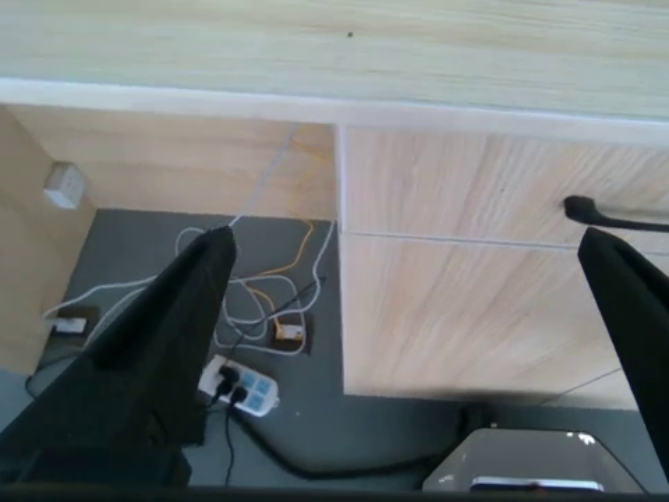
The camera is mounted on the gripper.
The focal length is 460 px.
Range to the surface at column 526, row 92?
9.9 inches
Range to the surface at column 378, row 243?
15.1 inches
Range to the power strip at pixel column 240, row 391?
39.5 inches
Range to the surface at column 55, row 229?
41.9 inches
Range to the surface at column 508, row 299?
18.4 inches
